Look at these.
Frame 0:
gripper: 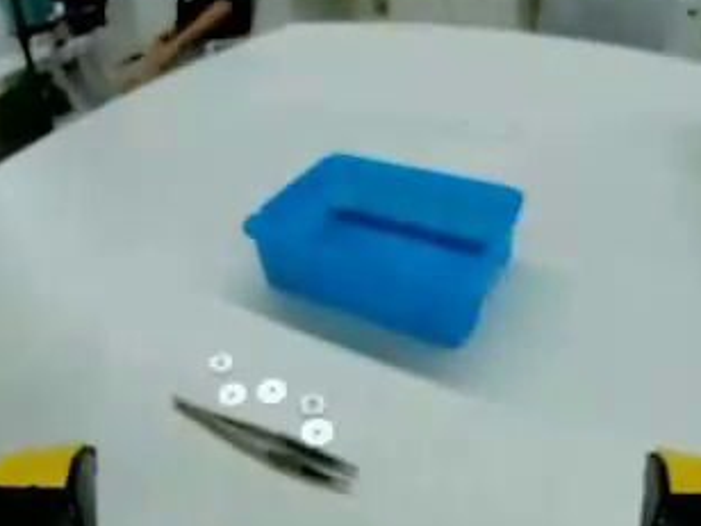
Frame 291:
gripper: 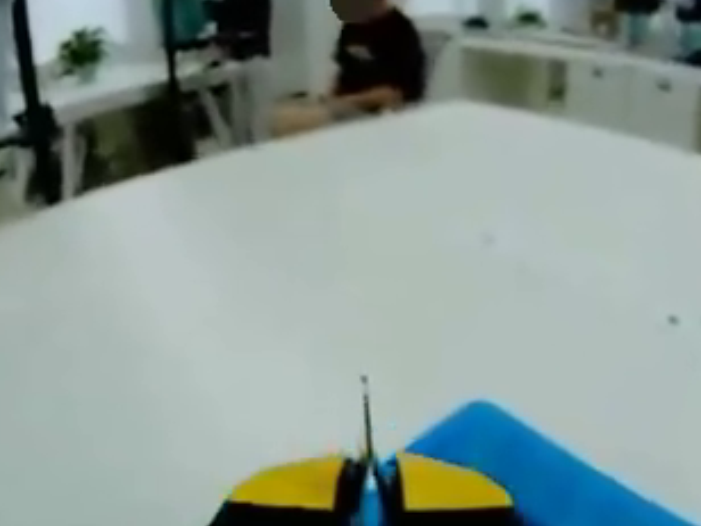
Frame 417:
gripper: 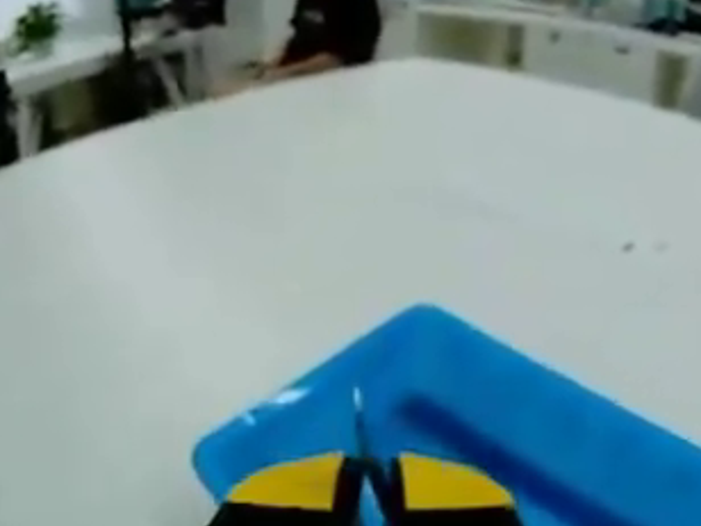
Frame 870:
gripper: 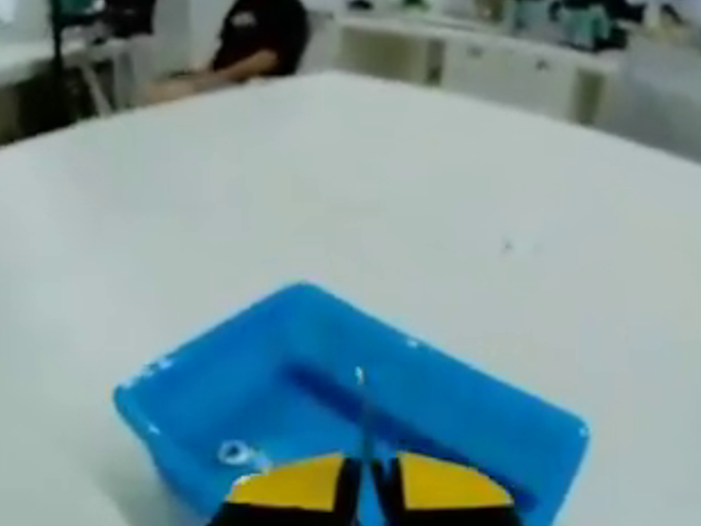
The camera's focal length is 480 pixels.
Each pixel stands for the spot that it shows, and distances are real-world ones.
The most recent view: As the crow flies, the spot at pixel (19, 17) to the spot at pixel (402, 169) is 4115 mm.
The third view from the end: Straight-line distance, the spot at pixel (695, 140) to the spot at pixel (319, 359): 2387 mm.
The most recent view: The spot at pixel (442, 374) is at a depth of 217 mm.
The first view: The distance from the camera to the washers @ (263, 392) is 281 mm.
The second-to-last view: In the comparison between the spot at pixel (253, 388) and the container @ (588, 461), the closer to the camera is the container @ (588, 461).
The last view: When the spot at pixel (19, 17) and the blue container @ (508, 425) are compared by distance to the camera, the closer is the blue container @ (508, 425).
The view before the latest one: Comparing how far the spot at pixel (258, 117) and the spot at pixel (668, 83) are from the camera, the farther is the spot at pixel (668, 83).
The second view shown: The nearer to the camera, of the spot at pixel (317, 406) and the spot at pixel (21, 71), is the spot at pixel (317, 406).
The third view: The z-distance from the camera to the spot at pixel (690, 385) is 220 mm.
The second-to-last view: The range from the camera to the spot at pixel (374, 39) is 1798 mm.
